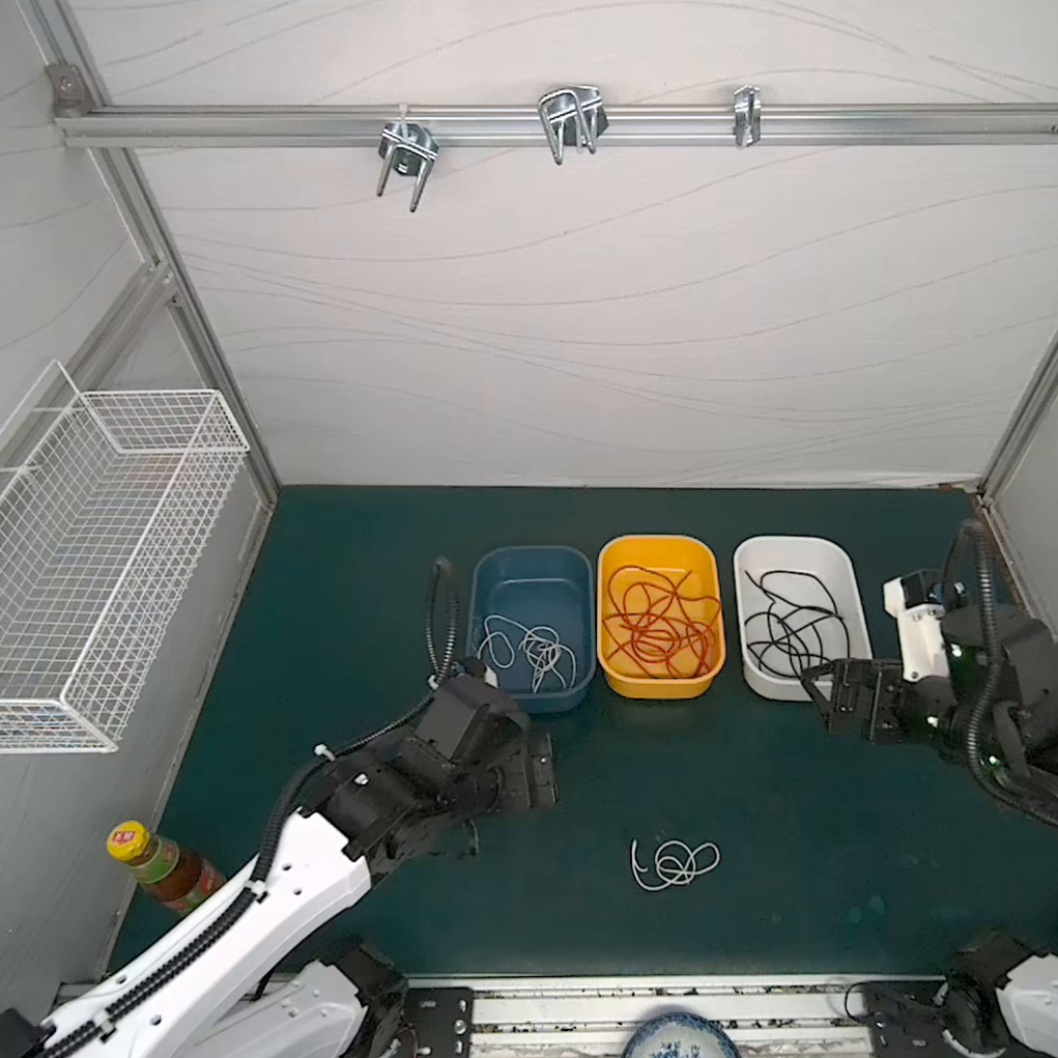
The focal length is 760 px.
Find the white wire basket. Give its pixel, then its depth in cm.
(29, 616), 68.6 cm
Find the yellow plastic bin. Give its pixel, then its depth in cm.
(662, 600), 108.3 cm
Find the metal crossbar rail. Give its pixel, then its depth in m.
(74, 126), 0.786 m
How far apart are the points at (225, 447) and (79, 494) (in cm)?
15.2
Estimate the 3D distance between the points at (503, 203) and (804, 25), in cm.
36.8
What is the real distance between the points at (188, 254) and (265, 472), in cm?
35.3
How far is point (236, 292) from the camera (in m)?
0.99
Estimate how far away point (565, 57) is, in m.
0.79
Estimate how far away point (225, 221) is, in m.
0.92
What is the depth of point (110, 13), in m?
0.76
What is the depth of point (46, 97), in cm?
77.2
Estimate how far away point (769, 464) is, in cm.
125.3
